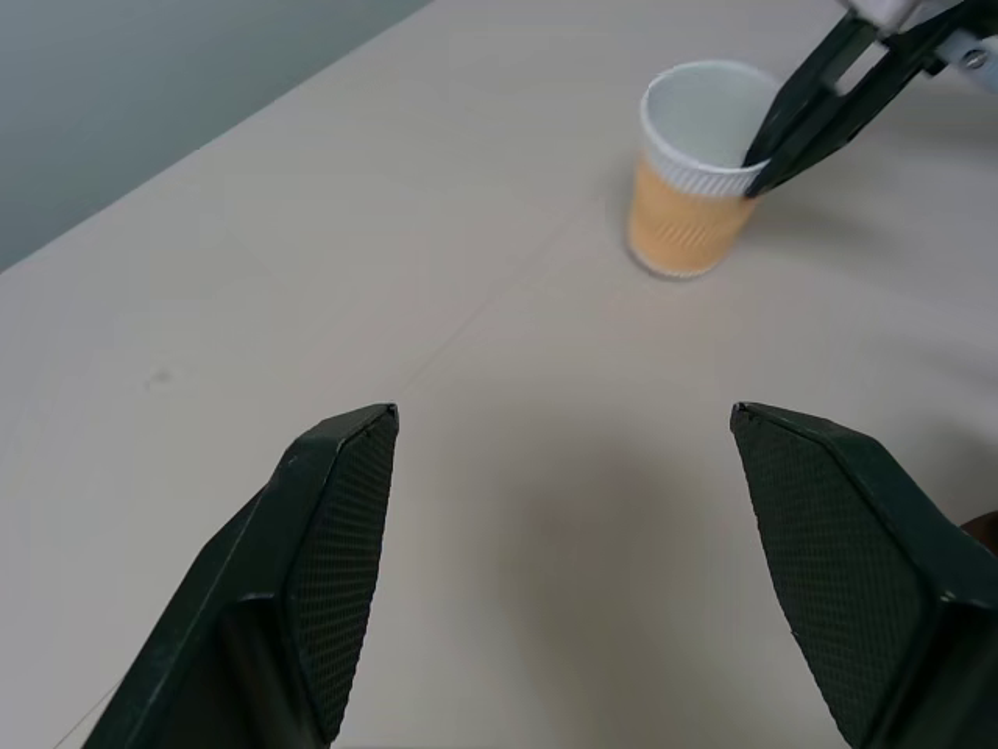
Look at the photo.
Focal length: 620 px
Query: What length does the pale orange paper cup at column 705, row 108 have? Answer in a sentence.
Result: Judging from the image, the pale orange paper cup at column 705, row 108 is about 10.7 centimetres long.
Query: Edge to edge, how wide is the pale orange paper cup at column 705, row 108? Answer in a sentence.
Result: For the pale orange paper cup at column 705, row 108, the width is 5.3 centimetres.
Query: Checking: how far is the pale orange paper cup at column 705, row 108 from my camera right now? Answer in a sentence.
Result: From the viewpoint of this photo, the pale orange paper cup at column 705, row 108 is 30.3 centimetres away.
